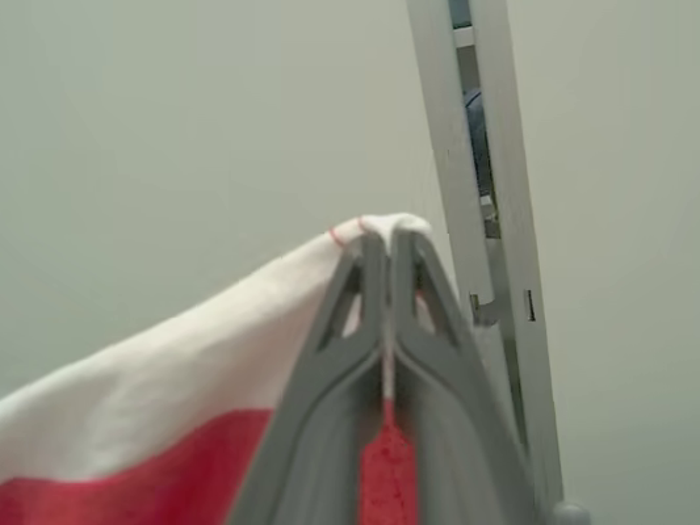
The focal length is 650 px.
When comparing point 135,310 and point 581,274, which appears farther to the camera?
point 135,310

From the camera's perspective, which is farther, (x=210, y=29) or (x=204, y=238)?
(x=204, y=238)

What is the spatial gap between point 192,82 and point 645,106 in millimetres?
427

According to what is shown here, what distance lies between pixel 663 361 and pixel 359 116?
1.258ft

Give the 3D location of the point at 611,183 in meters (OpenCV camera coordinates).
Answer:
(0.241, -0.073, 0.589)

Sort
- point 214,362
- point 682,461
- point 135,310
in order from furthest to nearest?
point 135,310 → point 682,461 → point 214,362

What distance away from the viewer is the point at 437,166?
0.616 meters

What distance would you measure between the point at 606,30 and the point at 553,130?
0.097 m

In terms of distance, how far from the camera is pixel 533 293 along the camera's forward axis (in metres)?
0.648

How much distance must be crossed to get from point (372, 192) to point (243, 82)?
0.545 ft

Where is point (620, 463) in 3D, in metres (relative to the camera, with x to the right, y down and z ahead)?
(0.284, 0.211, 0.697)

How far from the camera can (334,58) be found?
59.6cm

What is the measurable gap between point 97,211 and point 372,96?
333 millimetres

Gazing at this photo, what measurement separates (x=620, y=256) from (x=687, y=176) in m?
0.095

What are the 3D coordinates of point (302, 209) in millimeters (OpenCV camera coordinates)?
(-48, -55, 662)

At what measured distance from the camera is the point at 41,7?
25.12 inches

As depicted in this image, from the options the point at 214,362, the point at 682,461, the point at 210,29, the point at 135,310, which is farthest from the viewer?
the point at 135,310

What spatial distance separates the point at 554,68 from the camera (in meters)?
0.561

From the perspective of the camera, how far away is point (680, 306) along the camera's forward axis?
617 millimetres

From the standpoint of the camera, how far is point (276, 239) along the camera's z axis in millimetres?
679

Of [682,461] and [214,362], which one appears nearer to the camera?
[214,362]

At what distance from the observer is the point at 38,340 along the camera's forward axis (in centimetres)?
79.9

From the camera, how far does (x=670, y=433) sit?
0.669m
